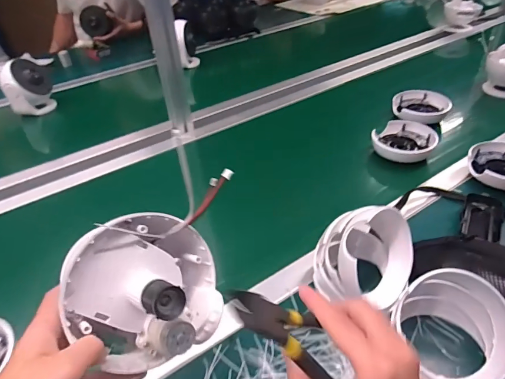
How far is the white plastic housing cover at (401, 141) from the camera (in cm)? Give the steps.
Edge pixels: (370, 135), (438, 142)
True span ≈ 13.6 cm
Span in pixels = √((438 - 370)² + (142 - 135)²) = 68 px
Focal length ≈ 360 px
Distance = focal length × true span / span in pixels = 360 × 13.6 / 68 = 72.0 cm
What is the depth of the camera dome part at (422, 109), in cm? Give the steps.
Edge pixels: (391, 99), (450, 111)
True span ≈ 13.2 cm
Span in pixels = √((450 - 391)² + (111 - 99)²) = 60 px
Distance = focal length × true span / span in pixels = 360 × 13.2 / 60 = 79.2 cm
